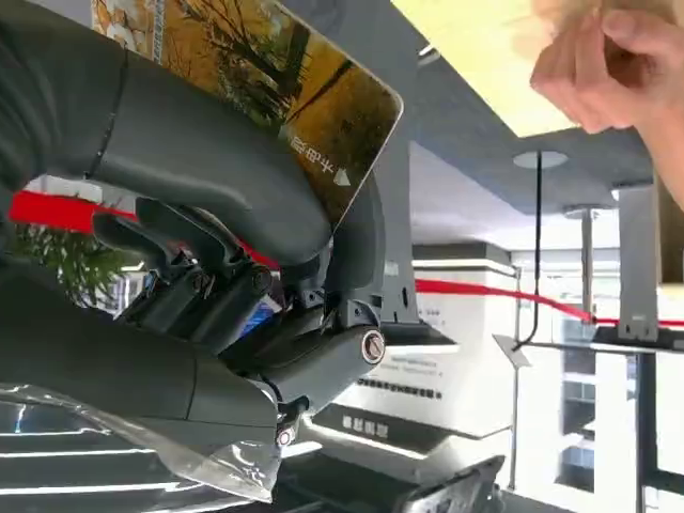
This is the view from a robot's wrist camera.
In this image, the depth of the spot at [471, 492] is roughly 2.83 m.
For the spot at [378, 444] versus the spot at [649, 263], the deeper object is the spot at [378, 444].
The spot at [465, 103] lies at roughly 1.97 m from the camera.
The z-distance from the camera to the spot at [546, 166] is 2.62 m.
